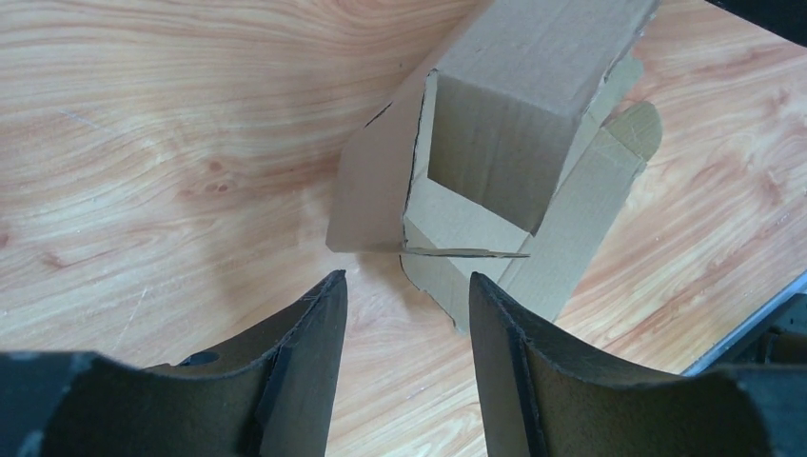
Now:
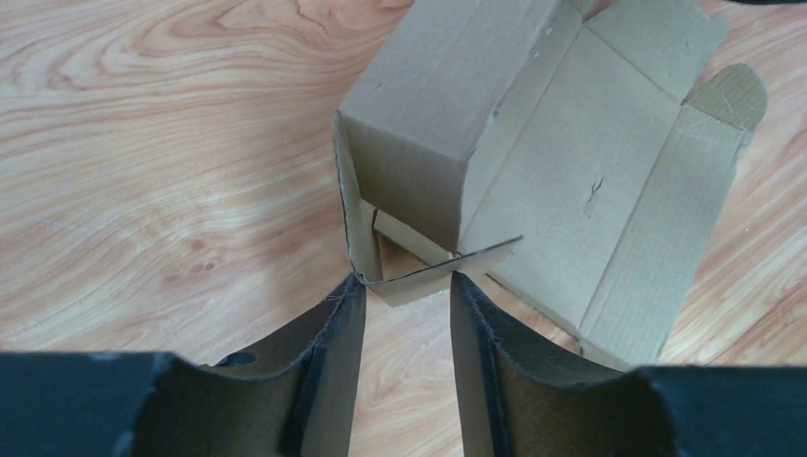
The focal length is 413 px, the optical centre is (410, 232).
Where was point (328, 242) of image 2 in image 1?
[330, 187]
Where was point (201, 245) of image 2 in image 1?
[218, 166]
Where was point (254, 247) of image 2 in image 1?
[266, 178]
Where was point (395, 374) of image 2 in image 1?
[373, 312]
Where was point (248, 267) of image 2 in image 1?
[259, 195]
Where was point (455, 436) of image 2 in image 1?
[416, 372]
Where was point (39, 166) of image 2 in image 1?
[70, 60]
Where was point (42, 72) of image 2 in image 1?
out of view
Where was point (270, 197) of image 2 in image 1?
[287, 136]
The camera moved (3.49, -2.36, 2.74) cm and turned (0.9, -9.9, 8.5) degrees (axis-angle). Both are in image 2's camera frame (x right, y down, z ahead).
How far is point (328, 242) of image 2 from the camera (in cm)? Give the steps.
In image 1: (330, 187)
Lens distortion: small
Without the rotation = (330, 187) rotated by (-0.9, 9.9, -8.5) degrees = (397, 201)
Shift in x = 397 - 328 = 69 px
Pixels from centre = 397 - 410 = -13 px
Depth = (focal length * move right - pixels from centre * move ahead) / shift = (413 * 3.49 - (-13) * 2.74) / 69 = (1441.37 - (-35.62)) / 69 = 1476.99 / 69 = 21.4 cm
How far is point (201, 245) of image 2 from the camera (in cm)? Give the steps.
In image 1: (218, 166)
Lens distortion: small
Without the rotation = (218, 166) rotated by (-0.9, 9.9, -8.5) degrees = (293, 199)
Shift in x = 293 - 201 = 92 px
Pixels from centre = 293 - 410 = -117 px
Depth = (focal length * move right - pixels from centre * move ahead) / shift = (413 * 3.49 - (-117) * 2.74) / 92 = (1441.37 - (-320.58)) / 92 = 1761.95 / 92 = 19.2 cm
